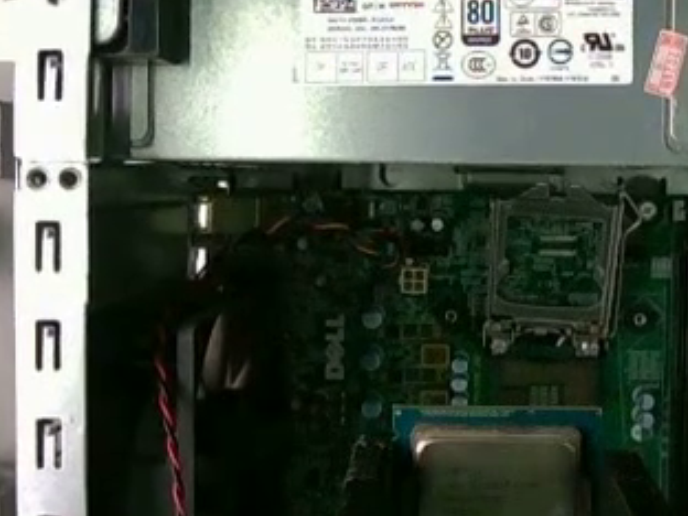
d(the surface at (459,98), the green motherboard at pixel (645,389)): 18.7 centimeters
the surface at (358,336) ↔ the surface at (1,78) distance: 18.4 centimeters
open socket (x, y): (554,265)
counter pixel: not in this picture
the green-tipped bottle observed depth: no green-tipped bottle in this image
